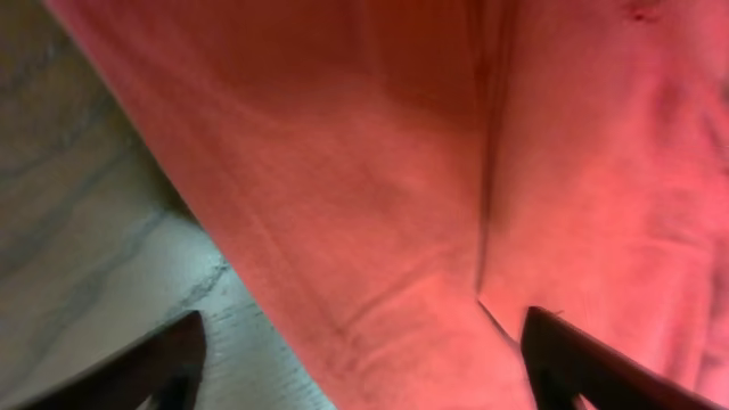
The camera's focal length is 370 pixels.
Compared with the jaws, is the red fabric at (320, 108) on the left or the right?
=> left
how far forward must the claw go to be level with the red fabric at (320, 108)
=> Roughly 1.1 in.
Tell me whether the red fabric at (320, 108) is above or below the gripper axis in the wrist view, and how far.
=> Go 2.1 in up.
